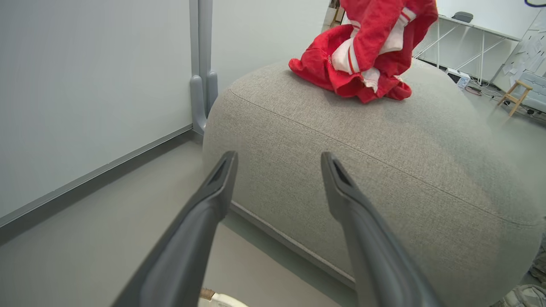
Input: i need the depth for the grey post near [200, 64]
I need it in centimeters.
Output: 60.8
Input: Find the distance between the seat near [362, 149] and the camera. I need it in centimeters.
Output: 28.6
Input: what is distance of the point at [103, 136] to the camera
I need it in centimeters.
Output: 44.8
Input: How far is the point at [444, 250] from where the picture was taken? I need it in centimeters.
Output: 25.5
